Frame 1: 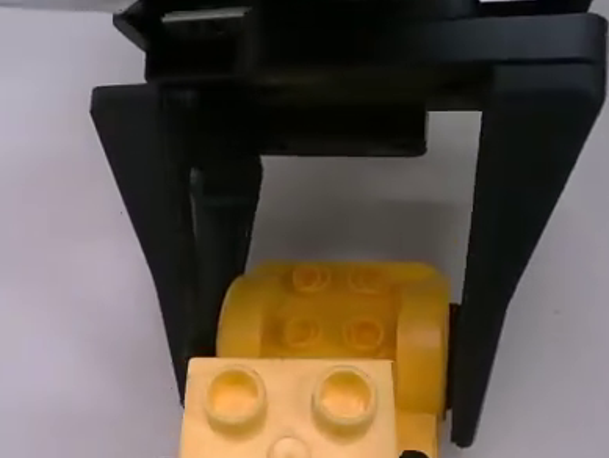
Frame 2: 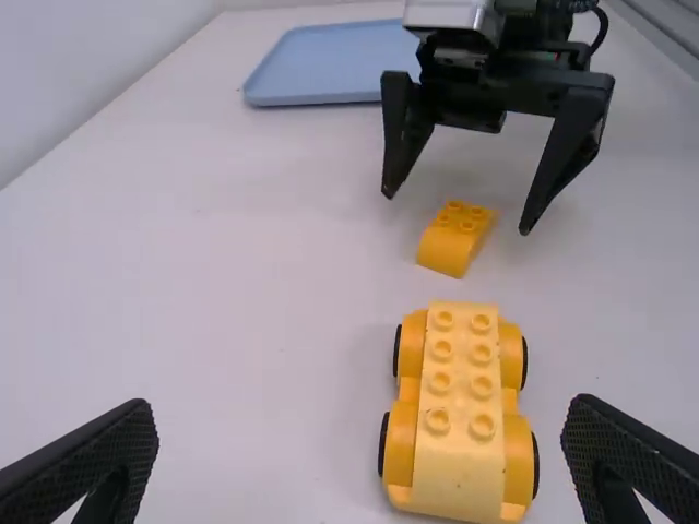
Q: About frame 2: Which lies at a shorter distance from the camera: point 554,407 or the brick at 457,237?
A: Point 554,407
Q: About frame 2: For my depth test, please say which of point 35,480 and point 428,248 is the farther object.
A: Point 428,248
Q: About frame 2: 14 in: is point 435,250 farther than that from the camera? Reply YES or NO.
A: NO
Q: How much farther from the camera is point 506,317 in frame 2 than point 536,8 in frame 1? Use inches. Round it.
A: 5 in
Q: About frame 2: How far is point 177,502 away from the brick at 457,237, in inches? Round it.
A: 8 in
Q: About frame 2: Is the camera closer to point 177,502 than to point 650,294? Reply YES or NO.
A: YES
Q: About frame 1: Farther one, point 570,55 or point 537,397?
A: Point 537,397
